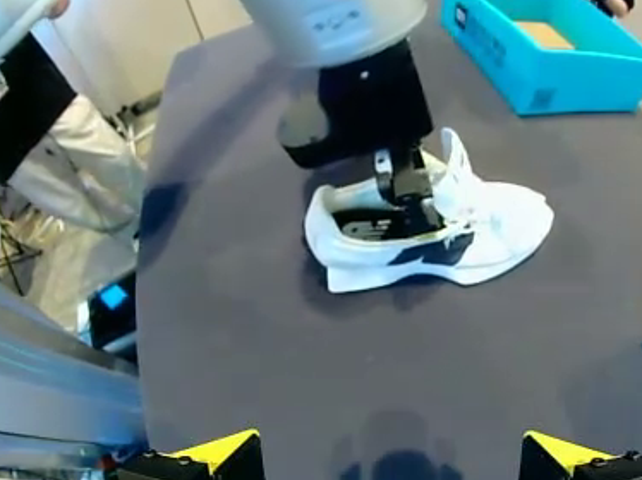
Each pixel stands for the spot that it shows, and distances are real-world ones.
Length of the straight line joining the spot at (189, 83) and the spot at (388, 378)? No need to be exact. 75 centimeters
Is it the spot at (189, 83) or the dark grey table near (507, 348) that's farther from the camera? the spot at (189, 83)
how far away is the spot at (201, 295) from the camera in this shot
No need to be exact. 46 centimeters
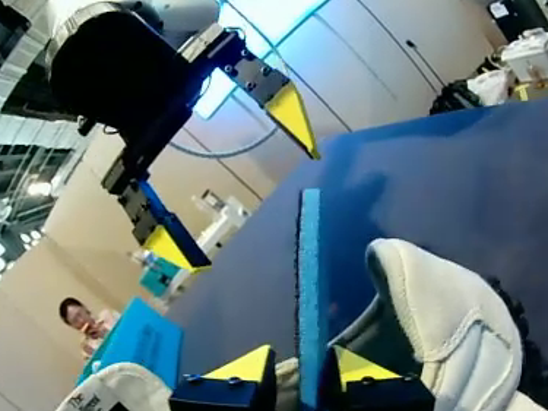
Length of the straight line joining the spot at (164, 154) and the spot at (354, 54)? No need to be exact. 154 centimeters
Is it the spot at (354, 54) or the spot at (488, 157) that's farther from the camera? the spot at (354, 54)
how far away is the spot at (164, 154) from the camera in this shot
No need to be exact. 212 centimeters
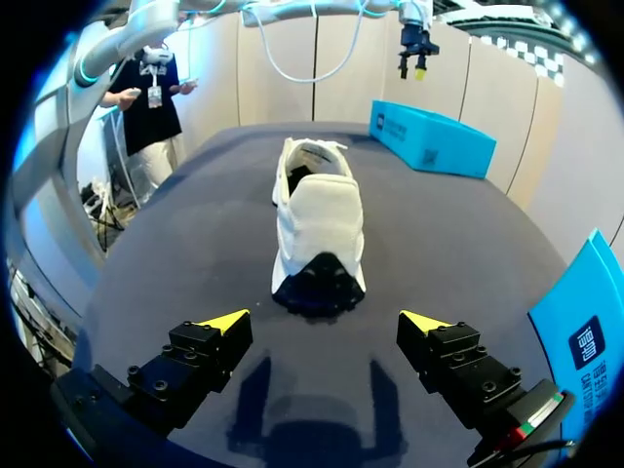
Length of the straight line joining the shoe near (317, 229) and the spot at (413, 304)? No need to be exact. 14 centimeters
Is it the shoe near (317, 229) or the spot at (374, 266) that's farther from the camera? the spot at (374, 266)
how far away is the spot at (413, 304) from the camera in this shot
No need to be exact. 19 centimeters
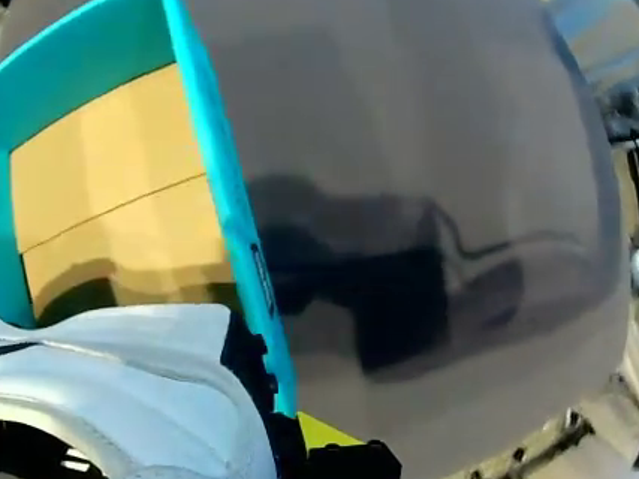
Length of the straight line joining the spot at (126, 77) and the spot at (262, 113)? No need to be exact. 16 centimeters
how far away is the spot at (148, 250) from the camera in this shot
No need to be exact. 28 centimeters
